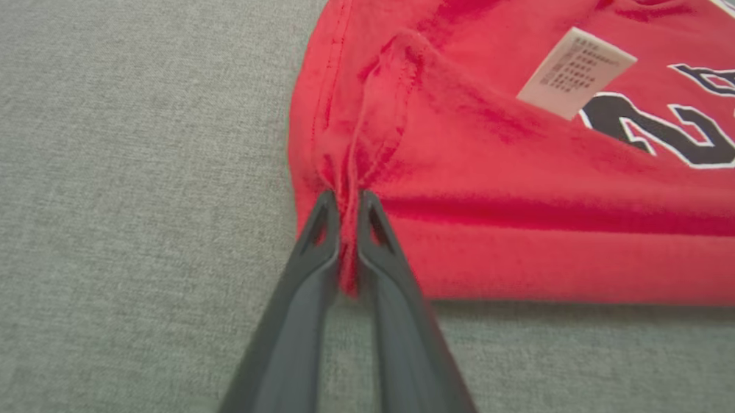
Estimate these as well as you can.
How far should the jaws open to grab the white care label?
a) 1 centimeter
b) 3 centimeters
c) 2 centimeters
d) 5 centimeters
b)

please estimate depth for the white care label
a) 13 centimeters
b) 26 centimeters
a)

